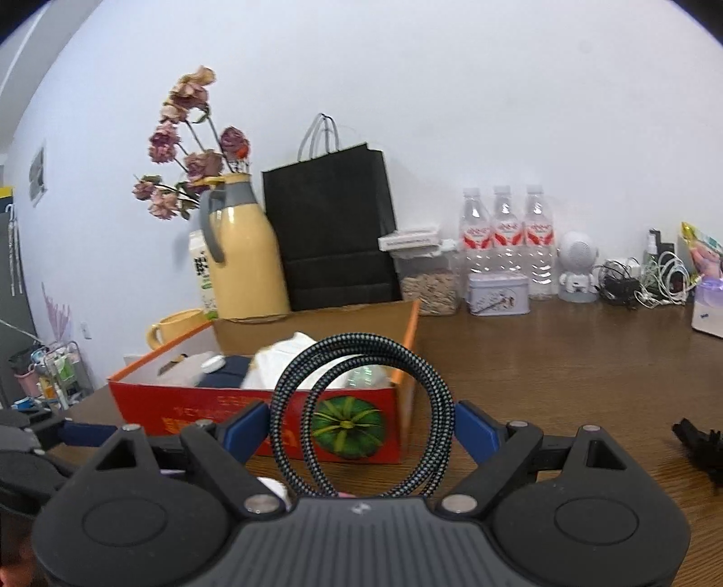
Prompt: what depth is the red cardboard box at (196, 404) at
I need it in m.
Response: 0.264 metres

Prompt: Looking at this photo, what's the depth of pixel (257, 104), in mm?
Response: 672 millimetres

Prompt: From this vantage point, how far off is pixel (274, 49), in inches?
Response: 23.8 inches

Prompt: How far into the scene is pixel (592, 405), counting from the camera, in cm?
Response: 25.5 centimetres

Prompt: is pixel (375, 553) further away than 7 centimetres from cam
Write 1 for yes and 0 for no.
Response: 0

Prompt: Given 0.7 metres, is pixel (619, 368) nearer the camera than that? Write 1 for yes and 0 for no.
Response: 1

